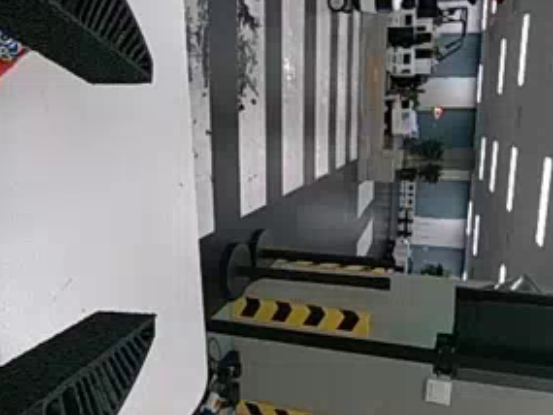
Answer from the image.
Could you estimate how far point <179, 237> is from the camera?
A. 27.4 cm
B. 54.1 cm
B.
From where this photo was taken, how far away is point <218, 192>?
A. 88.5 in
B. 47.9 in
A.
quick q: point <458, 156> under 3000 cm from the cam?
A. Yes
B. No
A.
